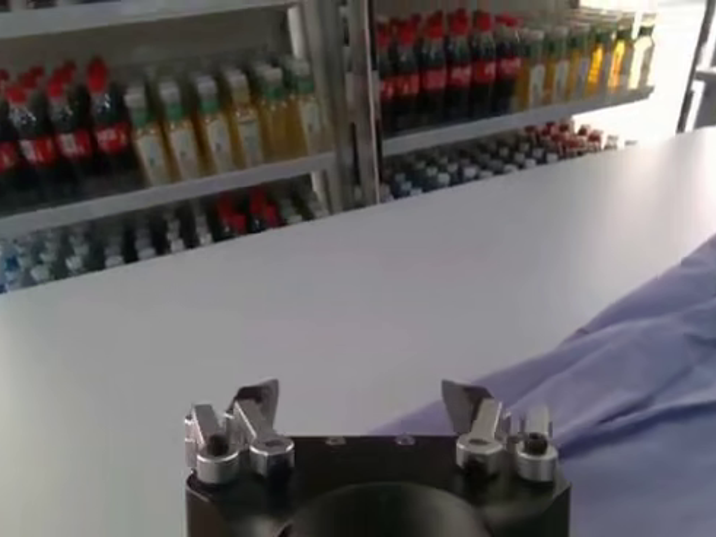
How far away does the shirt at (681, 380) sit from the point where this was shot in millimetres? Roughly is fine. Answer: around 352 millimeters
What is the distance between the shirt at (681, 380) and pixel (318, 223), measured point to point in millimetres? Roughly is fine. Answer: around 419 millimeters
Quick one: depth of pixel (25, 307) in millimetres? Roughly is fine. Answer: around 503 millimeters
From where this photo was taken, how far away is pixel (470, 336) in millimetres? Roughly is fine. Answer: around 414 millimeters
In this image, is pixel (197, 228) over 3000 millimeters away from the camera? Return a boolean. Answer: false
